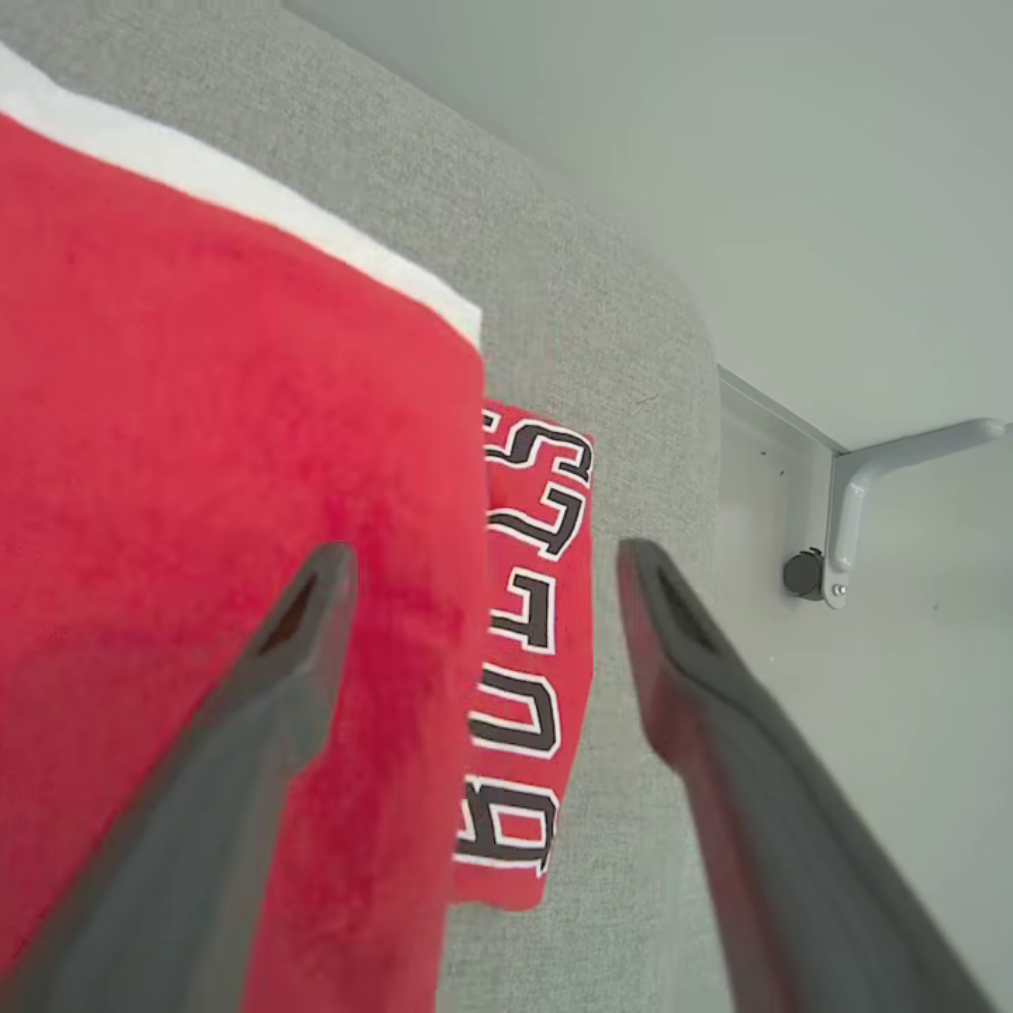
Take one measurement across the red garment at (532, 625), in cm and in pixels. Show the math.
Real size ≈ 15.0 cm
Opposite edges: (514, 909), (546, 421)
Apparent size = √((546 − 514)² + (909 − 421)²) = 489 px
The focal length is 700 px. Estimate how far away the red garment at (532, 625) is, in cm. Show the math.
Depth = focal length × real size / apparent size = 700 × 15.0 / 489 = 21.5 cm
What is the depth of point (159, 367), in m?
0.166
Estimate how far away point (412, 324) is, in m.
0.214
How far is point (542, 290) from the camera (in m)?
0.298
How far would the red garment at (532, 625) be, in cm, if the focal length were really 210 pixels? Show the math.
Depth = focal length × real size / apparent size = 210 × 15.0 / 489 = 6.4 cm
